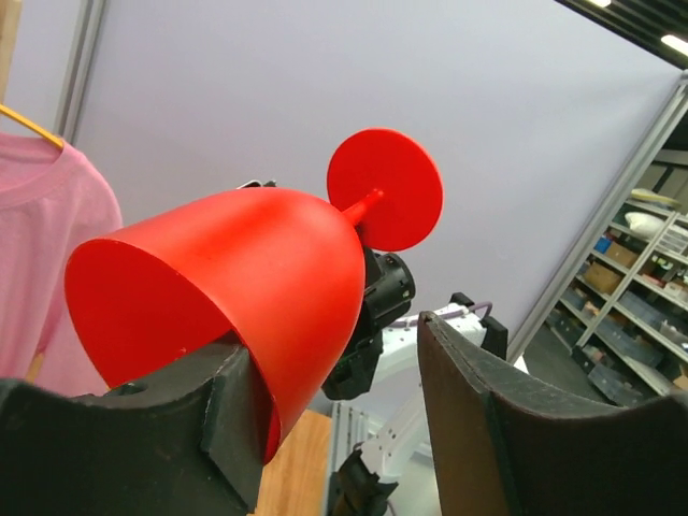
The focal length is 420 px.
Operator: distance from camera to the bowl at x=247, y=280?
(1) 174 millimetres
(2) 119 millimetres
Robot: (2)
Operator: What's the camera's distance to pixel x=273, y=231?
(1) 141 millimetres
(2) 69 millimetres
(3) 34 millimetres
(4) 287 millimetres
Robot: (1)
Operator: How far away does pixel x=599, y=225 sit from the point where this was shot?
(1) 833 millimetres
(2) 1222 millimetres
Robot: (1)
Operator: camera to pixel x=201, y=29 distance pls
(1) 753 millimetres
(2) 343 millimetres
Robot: (1)
